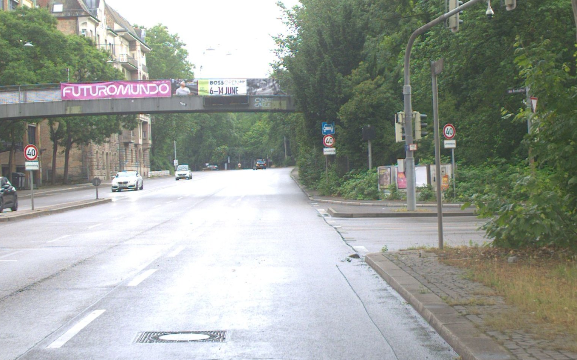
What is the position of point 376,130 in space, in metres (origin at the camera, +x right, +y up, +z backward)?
(3.86, 2.17, -56.93)

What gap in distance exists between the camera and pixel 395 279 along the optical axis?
17243mm

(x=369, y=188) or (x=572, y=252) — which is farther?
(x=369, y=188)

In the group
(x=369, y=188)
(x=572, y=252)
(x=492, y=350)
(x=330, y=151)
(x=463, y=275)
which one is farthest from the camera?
(x=330, y=151)

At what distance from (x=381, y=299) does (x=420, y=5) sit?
2242 inches

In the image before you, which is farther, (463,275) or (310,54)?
(310,54)

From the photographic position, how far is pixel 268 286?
16754 mm

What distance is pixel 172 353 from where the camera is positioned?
431 inches

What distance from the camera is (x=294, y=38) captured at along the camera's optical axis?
68283 mm

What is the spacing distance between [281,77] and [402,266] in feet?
177

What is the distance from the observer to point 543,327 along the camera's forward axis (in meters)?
11.0

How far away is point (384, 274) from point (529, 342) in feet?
26.7

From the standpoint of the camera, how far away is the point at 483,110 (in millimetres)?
62627

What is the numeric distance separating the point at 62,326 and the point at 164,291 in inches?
136

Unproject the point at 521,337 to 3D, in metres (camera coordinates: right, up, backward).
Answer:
(1.89, -1.27, -10.52)

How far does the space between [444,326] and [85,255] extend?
1304 cm

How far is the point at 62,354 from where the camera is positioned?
424 inches

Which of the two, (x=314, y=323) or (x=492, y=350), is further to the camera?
(x=314, y=323)

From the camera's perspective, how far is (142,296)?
15.8m

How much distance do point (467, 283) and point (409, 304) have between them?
1409mm

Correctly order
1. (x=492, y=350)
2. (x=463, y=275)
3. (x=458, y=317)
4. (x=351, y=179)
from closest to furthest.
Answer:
1. (x=492, y=350)
2. (x=458, y=317)
3. (x=463, y=275)
4. (x=351, y=179)

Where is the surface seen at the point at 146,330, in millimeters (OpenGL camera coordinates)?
(-1370, -1440, -12433)

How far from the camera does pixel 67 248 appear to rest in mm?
26392
